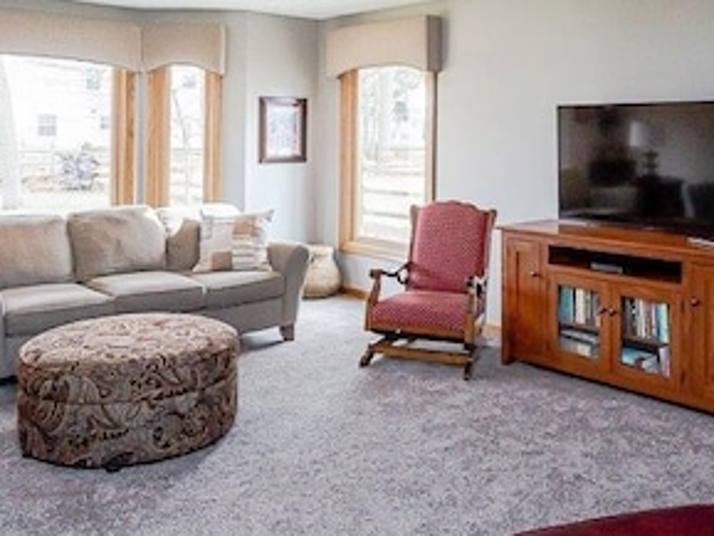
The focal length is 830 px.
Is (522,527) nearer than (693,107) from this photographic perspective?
Yes

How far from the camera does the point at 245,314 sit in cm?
528

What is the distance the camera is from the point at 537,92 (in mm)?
5280

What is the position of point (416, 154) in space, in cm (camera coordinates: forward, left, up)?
(637, -47, 89)

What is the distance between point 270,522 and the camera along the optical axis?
2986 mm

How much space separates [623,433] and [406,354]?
147 cm

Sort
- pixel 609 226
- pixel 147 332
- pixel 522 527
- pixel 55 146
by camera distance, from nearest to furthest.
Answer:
1. pixel 522 527
2. pixel 147 332
3. pixel 609 226
4. pixel 55 146

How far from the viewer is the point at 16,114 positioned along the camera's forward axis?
6.14 meters

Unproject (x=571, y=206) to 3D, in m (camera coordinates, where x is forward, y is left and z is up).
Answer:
(4.96, -1.31, 0.38)

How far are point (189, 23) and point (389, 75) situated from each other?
160 centimetres

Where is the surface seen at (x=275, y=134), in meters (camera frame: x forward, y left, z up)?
(6.80, 0.66, 1.10)

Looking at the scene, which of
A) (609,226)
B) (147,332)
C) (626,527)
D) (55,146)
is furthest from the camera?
(55,146)

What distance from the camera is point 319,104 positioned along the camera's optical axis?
7014 millimetres

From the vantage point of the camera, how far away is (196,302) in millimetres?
5028

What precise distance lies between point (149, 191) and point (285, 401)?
290 centimetres

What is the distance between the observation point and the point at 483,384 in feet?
15.1

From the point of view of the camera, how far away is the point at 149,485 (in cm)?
330

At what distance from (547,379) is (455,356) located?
531 mm

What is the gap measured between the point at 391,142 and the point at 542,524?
163 inches

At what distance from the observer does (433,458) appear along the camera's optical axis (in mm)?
3546

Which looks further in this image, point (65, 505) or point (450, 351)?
point (450, 351)

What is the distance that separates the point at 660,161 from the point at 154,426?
9.53 feet
